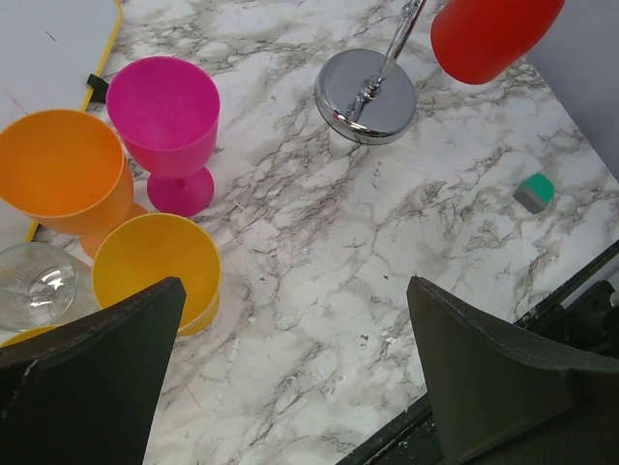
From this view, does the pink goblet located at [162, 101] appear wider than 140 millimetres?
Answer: nope
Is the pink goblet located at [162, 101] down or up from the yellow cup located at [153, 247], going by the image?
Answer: up
